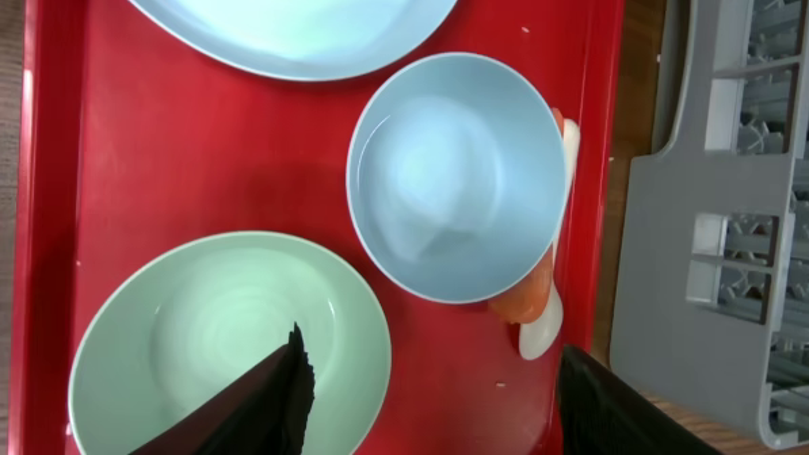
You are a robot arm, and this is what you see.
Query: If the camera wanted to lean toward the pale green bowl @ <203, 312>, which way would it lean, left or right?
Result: left
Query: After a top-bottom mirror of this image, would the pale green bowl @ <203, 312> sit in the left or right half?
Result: left
